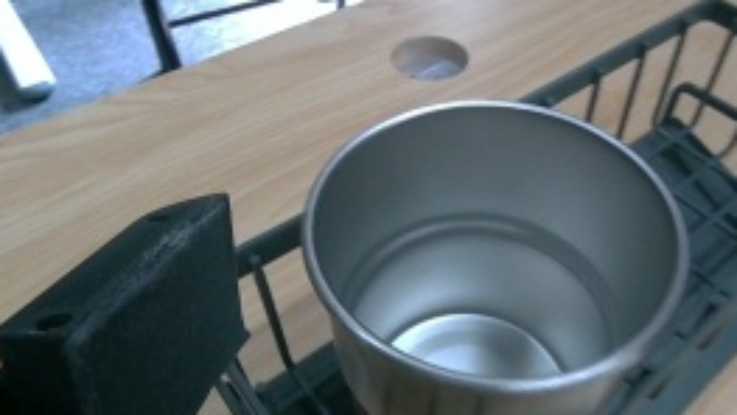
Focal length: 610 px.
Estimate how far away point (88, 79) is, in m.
1.349
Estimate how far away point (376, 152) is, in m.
0.146
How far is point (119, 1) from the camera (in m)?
1.570
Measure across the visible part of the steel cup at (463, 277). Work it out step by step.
True size ≈ 7.5 cm
Endpoints: (332, 162), (604, 400)
Size in pixels = √((604 − 332)² + (400 − 162)²) = 361 px
